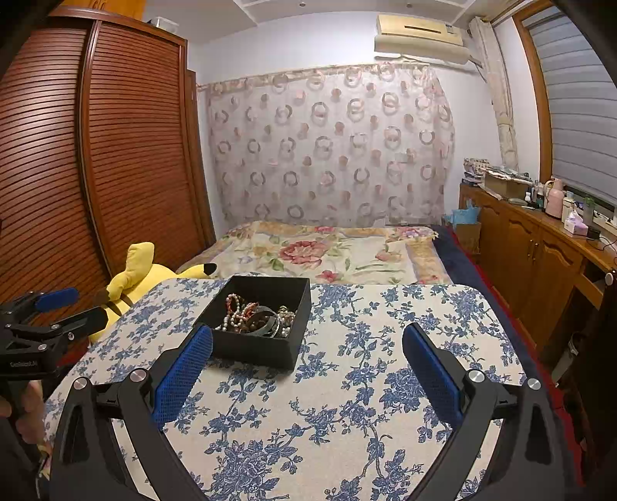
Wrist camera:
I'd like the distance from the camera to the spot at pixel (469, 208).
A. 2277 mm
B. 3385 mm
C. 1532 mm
C
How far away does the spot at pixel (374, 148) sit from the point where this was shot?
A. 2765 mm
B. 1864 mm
B
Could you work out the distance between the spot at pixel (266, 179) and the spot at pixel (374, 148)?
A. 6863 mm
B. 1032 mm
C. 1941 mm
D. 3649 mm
B
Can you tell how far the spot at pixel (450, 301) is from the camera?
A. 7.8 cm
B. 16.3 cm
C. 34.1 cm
C
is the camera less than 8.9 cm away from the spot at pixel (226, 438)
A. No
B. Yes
A
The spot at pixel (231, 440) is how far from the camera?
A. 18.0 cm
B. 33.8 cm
A
